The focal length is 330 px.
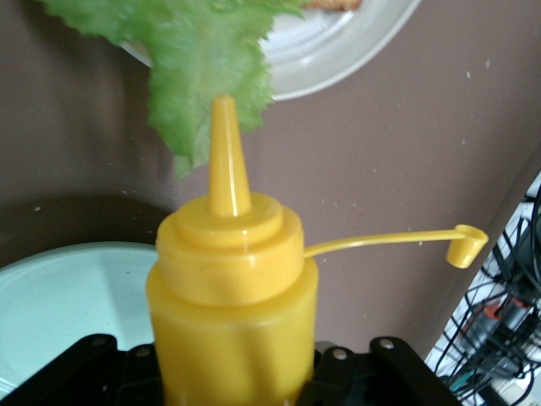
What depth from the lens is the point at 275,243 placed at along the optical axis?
78mm

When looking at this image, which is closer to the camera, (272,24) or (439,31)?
(272,24)

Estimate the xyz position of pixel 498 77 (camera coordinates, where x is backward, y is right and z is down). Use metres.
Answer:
(-0.278, 0.194, -0.109)

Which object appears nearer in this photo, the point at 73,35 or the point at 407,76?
the point at 73,35

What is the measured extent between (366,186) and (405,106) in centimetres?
7.1

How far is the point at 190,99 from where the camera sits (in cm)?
14.8

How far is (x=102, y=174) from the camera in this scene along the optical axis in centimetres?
19.1

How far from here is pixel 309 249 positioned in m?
0.182

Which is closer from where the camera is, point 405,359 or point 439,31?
point 405,359

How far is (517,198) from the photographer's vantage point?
393mm

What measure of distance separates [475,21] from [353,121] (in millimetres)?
114

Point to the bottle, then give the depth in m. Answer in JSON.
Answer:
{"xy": [228, 314], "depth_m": 0.076}

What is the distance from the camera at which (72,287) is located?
213mm

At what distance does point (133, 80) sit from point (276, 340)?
0.510ft

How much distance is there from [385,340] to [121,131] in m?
0.168

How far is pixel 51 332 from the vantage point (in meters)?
0.228

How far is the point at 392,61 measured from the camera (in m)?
0.229

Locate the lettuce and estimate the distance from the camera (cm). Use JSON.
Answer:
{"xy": [203, 68], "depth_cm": 14.2}

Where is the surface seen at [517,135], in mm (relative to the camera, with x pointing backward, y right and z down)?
(-333, 252, -71)

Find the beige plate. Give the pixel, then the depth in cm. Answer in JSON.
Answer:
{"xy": [338, 51], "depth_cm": 18.8}
